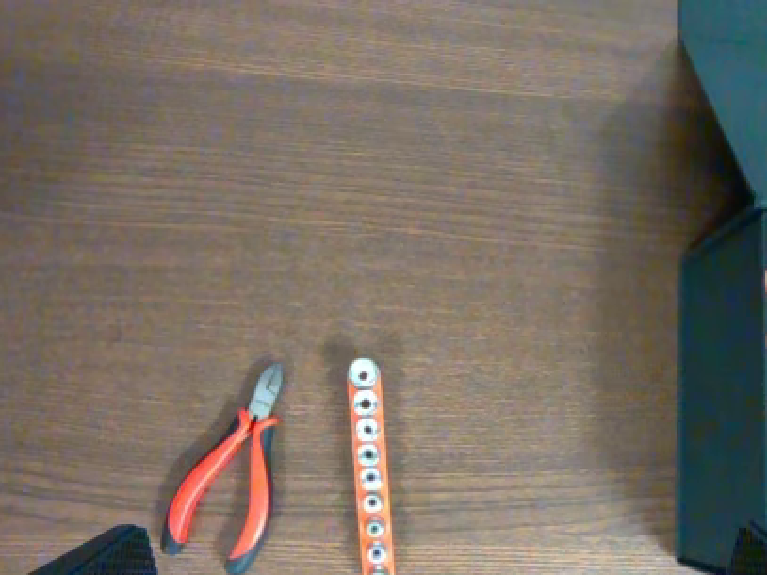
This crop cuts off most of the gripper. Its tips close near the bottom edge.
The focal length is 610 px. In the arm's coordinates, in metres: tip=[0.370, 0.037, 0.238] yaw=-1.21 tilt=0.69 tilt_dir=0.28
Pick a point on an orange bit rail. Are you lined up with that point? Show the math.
Orange bit rail: pixel (366, 408)
Where the gripper would land if lowered vertically: (411, 506)
Gap right in the image: about -0.025 m
Gap up in the image: about 0.052 m
Image right, in the arm's axes = (cos(yaw), sin(yaw)) = (cos(-1.21), sin(-1.21)) = (0.353, -0.936)
Image up, in the arm's axes = (-sin(yaw), cos(yaw)) = (0.936, 0.353)
Move = gap right * image right + gap up * image up = -0.025 * (0.353, -0.936) + 0.052 * (0.936, 0.353) = (0.040, 0.042) m
New position = tip + move = (0.370, 0.037) + (0.040, 0.042) = (0.410, 0.079) m
Length of the move = sqrt(0.040^2 + 0.042^2) = 0.058 m
Lined up (within 0.02 m)? 0.058 >= 0.02, so no
